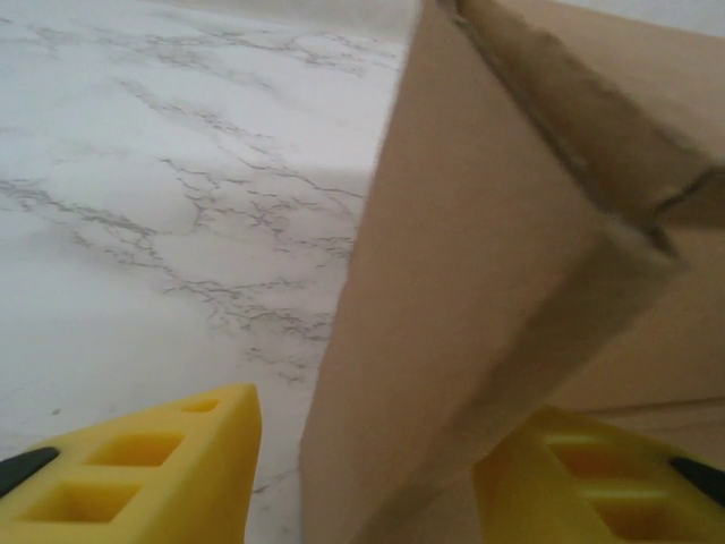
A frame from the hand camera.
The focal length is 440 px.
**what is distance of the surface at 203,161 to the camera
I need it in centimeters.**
approximately 25.1 cm

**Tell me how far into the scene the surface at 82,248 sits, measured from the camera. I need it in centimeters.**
approximately 20.1 cm

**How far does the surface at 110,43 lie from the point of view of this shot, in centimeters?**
approximately 30.1 cm

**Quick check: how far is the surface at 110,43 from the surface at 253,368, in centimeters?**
approximately 26.1 cm

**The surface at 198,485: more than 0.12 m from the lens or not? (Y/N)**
N

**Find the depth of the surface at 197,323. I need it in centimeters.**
approximately 19.2 cm

